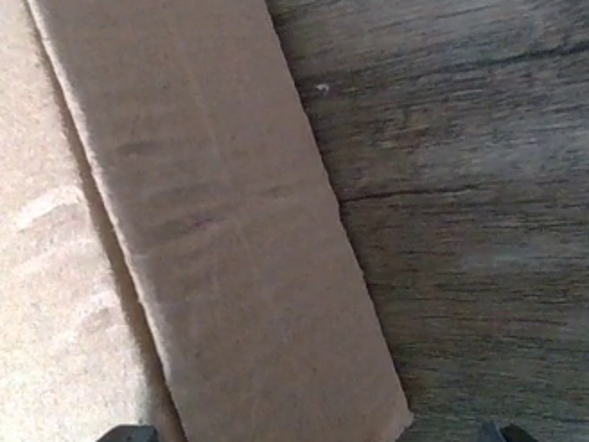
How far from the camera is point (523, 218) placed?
116 mm

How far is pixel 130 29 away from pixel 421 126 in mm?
52

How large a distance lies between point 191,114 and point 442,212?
0.158 feet

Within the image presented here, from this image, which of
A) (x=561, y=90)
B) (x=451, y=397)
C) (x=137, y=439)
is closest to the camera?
(x=137, y=439)

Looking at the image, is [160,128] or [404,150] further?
[404,150]

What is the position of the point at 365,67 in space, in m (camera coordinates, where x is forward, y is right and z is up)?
(0.127, 0.013, 0.028)

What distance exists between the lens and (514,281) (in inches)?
4.70

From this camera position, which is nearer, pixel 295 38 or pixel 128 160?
pixel 128 160

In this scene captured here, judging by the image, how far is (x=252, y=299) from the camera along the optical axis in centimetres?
10.6

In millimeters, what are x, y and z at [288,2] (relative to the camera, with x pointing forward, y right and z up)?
(133, -1, 42)

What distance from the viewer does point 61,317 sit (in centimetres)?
10.1

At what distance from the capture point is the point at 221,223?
10.6 cm

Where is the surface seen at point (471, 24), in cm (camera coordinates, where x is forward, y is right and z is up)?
(11.5, 2.9, 3.2)

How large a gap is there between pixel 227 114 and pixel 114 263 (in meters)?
0.033

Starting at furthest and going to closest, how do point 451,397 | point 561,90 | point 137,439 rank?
point 451,397 > point 561,90 > point 137,439

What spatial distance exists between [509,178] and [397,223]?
2.3 cm

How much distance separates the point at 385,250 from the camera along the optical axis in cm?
13.2

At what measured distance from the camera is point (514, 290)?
12.0 cm

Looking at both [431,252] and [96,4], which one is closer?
[96,4]

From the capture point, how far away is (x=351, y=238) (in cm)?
13.6

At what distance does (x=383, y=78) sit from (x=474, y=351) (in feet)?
0.170

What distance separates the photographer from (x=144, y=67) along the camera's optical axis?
3.94 inches

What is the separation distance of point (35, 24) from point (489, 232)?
7.8 cm
